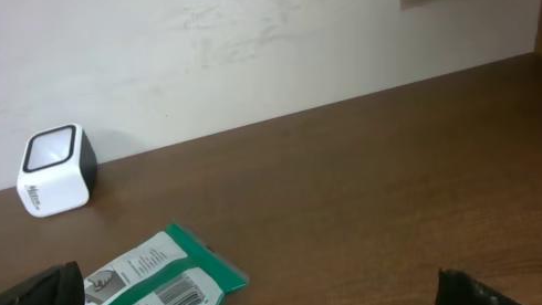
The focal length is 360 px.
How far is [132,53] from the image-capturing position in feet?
1.811

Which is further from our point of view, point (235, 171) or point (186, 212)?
point (235, 171)

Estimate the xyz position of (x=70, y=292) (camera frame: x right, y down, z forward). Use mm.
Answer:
(-52, 36, 88)

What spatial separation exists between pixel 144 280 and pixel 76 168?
0.792 ft

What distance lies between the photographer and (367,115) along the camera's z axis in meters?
0.578

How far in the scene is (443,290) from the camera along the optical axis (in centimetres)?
9.3

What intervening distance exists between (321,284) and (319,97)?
0.393 meters

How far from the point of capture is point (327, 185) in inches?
17.04

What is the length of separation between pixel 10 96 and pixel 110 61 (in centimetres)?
17.2

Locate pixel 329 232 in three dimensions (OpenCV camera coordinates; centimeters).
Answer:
(5.7, 8.0, 36.2)

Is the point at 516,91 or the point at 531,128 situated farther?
the point at 516,91

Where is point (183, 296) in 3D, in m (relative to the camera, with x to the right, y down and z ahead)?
(-0.075, 0.123, 0.300)

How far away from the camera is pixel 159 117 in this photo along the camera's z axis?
23.81 inches

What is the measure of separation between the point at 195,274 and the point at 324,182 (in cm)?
19.3

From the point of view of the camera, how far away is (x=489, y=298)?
0.253 ft

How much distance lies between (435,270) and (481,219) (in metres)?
0.080

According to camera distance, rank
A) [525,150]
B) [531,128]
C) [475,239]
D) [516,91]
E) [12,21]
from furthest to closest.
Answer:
1. [516,91]
2. [12,21]
3. [531,128]
4. [525,150]
5. [475,239]

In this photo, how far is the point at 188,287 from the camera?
12.12 inches

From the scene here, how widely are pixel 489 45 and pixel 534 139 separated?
286 millimetres

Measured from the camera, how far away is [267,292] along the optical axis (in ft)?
1.022

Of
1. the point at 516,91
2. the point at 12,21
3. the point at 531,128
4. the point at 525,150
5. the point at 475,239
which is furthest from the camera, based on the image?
the point at 516,91

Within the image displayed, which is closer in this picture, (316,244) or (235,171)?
(316,244)

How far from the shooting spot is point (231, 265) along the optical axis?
327 millimetres
